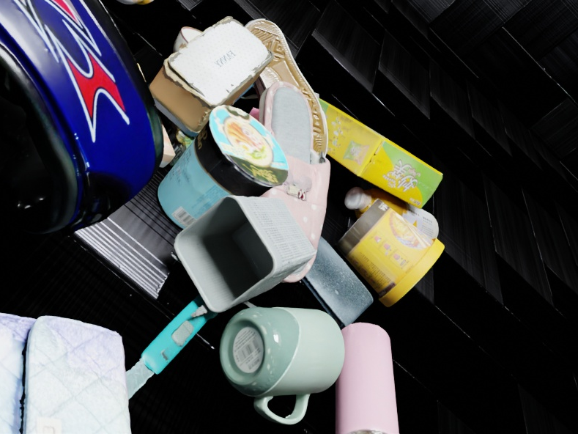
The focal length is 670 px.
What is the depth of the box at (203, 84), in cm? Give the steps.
Endpoints: (161, 112), (253, 34)
Physical size ≈ 14.9 cm
Size in pixels = √((253 − 161)² + (112 − 34)²) = 121 px
Depth = focal length × physical size ÷ size in pixels = 670 × 14.9 ÷ 121 = 82.5 cm
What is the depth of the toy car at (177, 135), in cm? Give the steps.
Endpoints: (159, 110), (160, 167)
Physical size ≈ 6.9 cm
Size in pixels = √((160 − 159)² + (167 − 110)²) = 57 px
Depth = focal length × physical size ÷ size in pixels = 670 × 6.9 ÷ 57 = 81.1 cm
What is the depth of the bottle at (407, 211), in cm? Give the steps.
Endpoints: (345, 196), (438, 225)
Physical size ≈ 15.8 cm
Size in pixels = √((438 − 345)² + (225 − 196)²) = 97 px
Depth = focal length × physical size ÷ size in pixels = 670 × 15.8 ÷ 97 = 109.1 cm
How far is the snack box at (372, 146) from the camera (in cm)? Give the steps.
Endpoints: (319, 102), (442, 178)
Physical size ≈ 23.3 cm
Size in pixels = √((442 − 319)² + (178 − 102)²) = 145 px
Depth = focal length × physical size ÷ size in pixels = 670 × 23.3 ÷ 145 = 107.7 cm
